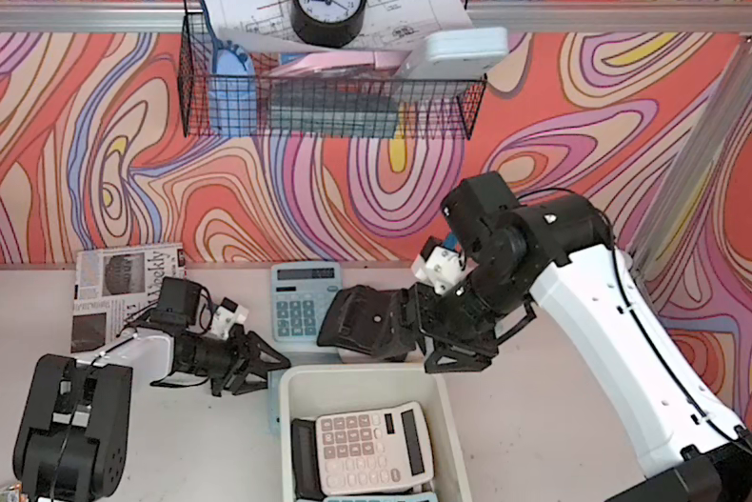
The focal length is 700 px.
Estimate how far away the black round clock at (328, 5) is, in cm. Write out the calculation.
Actual size ≈ 8.6 cm
Edge pixels: (290, 5), (366, 5)
Size in the image = 366 − 290 = 76 px
Depth = focal length × actual size ÷ size in the image = 700 × 8.6 ÷ 76 = 79.2 cm
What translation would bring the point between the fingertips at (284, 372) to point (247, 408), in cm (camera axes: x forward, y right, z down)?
-1.2, -5.4, 5.2
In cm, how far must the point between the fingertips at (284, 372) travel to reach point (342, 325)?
11.7
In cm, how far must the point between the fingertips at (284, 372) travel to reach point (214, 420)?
12.6
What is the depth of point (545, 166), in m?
1.12
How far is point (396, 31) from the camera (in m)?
0.83
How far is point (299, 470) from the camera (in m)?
0.92
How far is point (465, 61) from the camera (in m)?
0.72
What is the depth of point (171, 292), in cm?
94.5
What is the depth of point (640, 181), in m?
1.14
